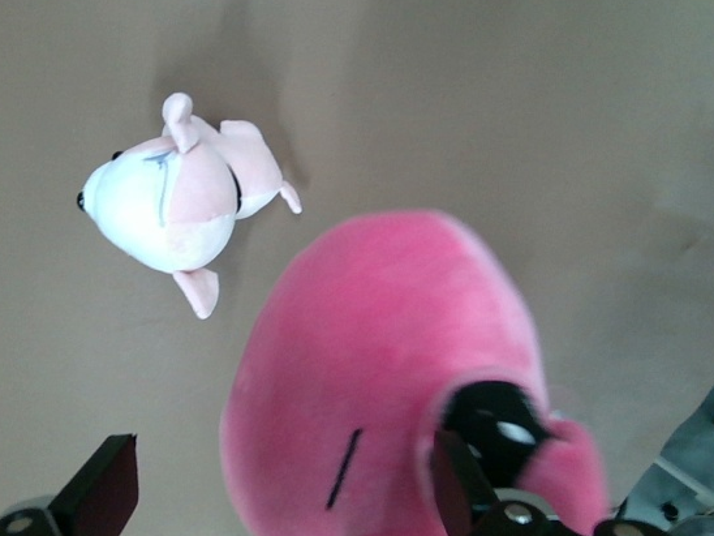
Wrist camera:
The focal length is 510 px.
fingertips to the toy at column 381, row 372 (millimeters; count right and up and forward as positive):
(30, 24, -3)
